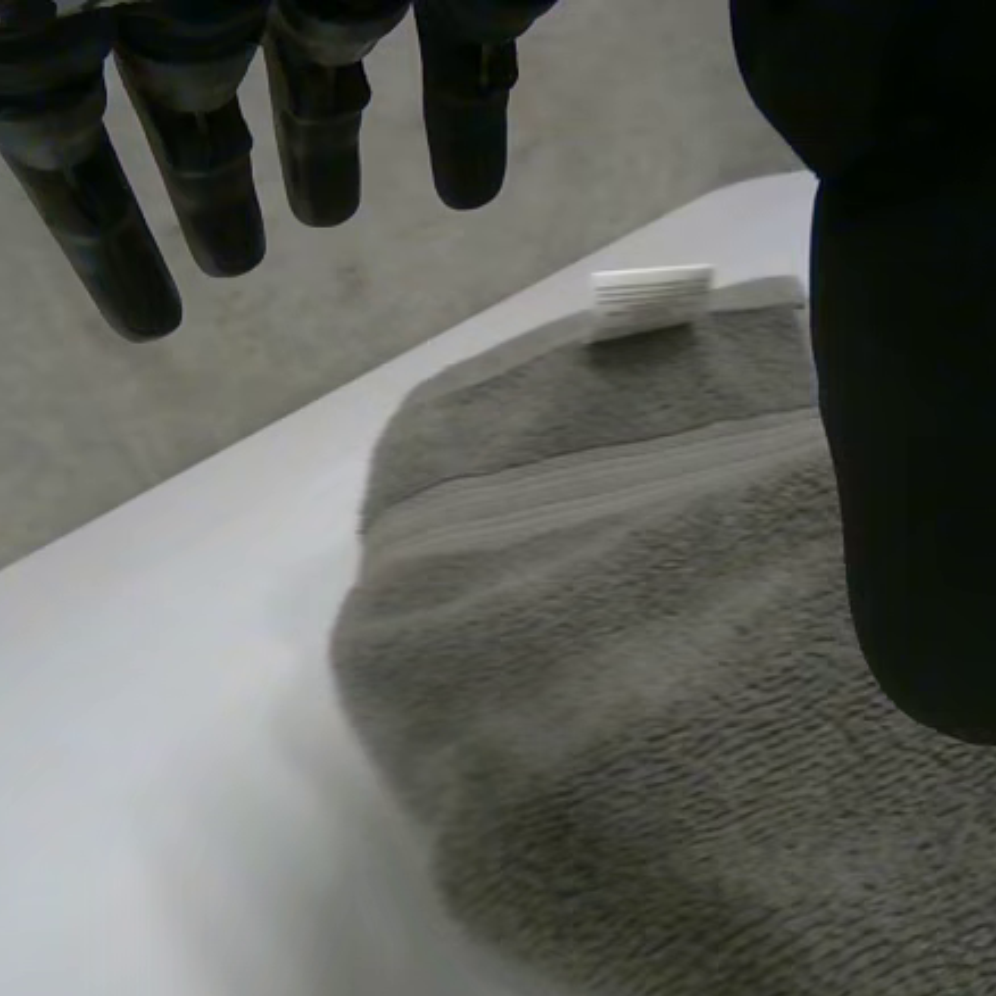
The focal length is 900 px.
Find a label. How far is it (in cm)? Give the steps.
Position in the image: (651, 294)
Edges: (592, 307), (708, 299)
Apparent span = √((708 - 592)² + (307 - 299)²) = 116 px
Actual span ≈ 4.6 cm
Depth = focal length · actual span / apparent span = 900 · 4.6 / 116 = 35.7 cm
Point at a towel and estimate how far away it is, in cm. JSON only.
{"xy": [728, 774], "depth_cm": 18.9}
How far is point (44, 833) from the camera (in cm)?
31.5
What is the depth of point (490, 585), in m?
0.282
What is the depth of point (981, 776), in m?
0.174
